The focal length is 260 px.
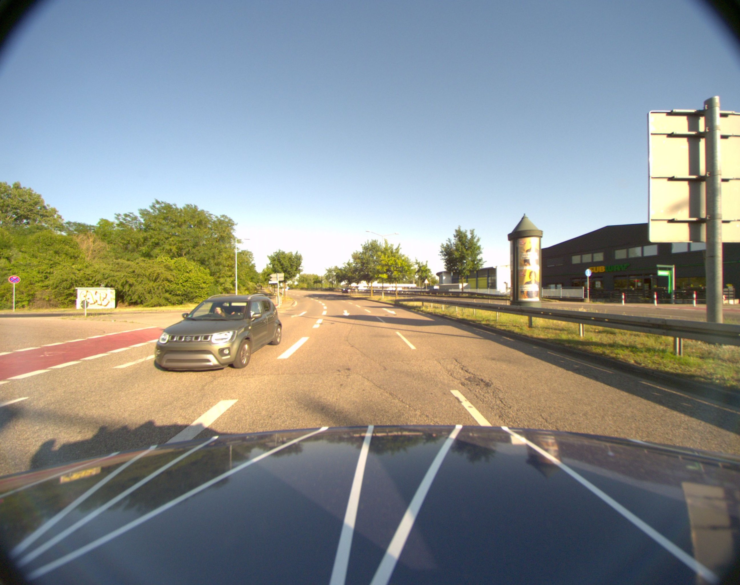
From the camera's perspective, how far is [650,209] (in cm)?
586

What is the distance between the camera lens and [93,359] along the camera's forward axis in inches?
274

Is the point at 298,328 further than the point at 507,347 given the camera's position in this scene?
Yes

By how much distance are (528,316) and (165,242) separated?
43.7m

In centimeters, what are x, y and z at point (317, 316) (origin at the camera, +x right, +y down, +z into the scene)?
(-370, 142, 1794)

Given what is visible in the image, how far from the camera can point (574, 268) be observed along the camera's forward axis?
3284cm

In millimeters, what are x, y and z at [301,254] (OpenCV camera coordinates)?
(-11125, -6449, 41570)

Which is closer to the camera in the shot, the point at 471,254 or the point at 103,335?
the point at 103,335

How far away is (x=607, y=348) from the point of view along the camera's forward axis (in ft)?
20.2

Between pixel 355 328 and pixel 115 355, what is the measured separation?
7920 mm

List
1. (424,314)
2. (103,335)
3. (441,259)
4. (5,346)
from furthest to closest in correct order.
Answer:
1. (441,259)
2. (424,314)
3. (103,335)
4. (5,346)

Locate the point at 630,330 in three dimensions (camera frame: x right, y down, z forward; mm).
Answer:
(5119, 695, 5141)

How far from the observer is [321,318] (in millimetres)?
16415

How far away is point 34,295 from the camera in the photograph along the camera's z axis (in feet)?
82.1

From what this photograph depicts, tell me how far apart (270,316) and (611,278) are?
36876 millimetres

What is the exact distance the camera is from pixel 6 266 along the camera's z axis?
83.0 ft

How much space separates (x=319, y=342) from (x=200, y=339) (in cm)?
430

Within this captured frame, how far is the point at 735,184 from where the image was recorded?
19.8 feet

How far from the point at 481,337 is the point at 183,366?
26.8ft

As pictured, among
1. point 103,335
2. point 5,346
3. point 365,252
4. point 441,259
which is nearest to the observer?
point 5,346

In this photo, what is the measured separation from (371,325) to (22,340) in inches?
521

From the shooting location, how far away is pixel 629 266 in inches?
1085

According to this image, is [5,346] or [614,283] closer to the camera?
[5,346]
